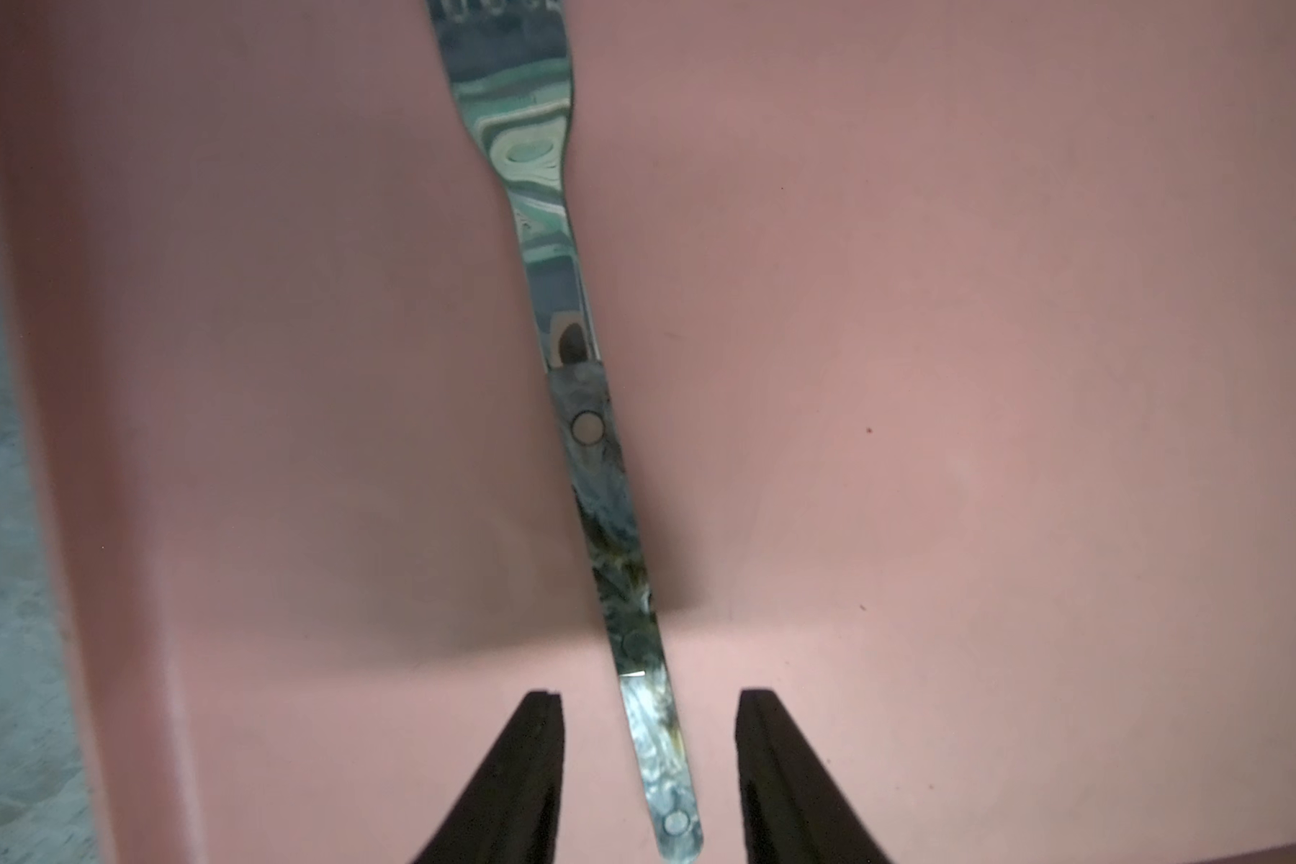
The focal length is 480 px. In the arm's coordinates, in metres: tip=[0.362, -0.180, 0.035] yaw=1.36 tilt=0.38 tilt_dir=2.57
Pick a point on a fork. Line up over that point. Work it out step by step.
Fork: pixel (595, 448)
Going straight down, the gripper lands at: (640, 650)
Error right in the image ≈ -0.010 m
Error up in the image ≈ 0.046 m
Image right, in the arm's axes = (cos(yaw), sin(yaw)) = (cos(1.36), sin(1.36)) = (0.209, 0.978)
Image up, in the arm's axes = (-sin(yaw), cos(yaw)) = (-0.978, 0.209)
Move = error right × image right + error up × image up = -0.010 × (0.209, 0.978) + 0.046 × (-0.978, 0.209) = (-0.047, 0.000) m
New position = tip + move = (0.362, -0.180) + (-0.047, 0.000) = (0.315, -0.180) m
Distance to move = √((-0.047)² + 0.000²) = 0.047 m
Lined up already (within 0.02 m)? 0.047 ≥ 0.02, so no
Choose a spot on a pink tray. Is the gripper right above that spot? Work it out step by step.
Pink tray: pixel (940, 376)
Going straight down, the gripper lands at: (640, 650)
Error right in the image ≈ 0.073 m
Error up in the image ≈ 0.061 m
Image right, in the arm's axes = (cos(yaw), sin(yaw)) = (cos(1.36), sin(1.36)) = (0.209, 0.978)
Image up, in the arm's axes = (-sin(yaw), cos(yaw)) = (-0.978, 0.209)
Move = error right × image right + error up × image up = 0.073 × (0.209, 0.978) + 0.061 × (-0.978, 0.209) = (-0.044, 0.084) m
New position = tip + move = (0.362, -0.180) + (-0.044, 0.084) = (0.318, -0.096) m
Distance to move = √((-0.044)² + 0.084²) = 0.095 m
Lined up (within 0.02 m)? 0.095 ≥ 0.02, so no
